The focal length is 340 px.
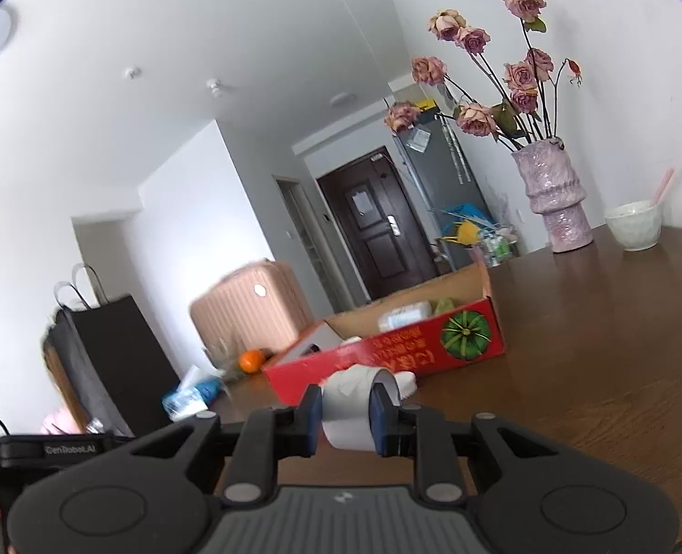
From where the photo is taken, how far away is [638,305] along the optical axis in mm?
279

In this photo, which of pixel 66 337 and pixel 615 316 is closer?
pixel 615 316

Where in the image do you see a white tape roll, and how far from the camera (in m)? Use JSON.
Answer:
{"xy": [351, 410], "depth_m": 0.121}

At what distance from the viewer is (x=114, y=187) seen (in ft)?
10.37

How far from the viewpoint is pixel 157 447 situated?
6.9 cm

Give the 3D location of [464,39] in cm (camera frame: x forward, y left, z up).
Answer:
(47.0, -21.3, 42.8)

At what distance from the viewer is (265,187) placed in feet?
11.73

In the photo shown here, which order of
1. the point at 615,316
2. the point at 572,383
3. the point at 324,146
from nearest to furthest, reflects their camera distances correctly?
the point at 572,383 → the point at 615,316 → the point at 324,146

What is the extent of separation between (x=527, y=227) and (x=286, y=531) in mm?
2084

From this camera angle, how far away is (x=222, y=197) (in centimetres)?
317.4

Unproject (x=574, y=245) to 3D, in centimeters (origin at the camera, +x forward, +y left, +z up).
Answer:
(60.2, -49.1, 7.8)

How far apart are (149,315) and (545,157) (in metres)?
4.18

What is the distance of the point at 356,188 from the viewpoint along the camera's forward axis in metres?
5.05

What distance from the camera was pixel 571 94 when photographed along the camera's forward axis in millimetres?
625

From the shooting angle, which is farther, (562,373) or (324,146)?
(324,146)

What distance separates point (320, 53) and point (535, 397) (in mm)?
3248

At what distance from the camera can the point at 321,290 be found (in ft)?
12.88

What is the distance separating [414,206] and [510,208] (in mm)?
2858
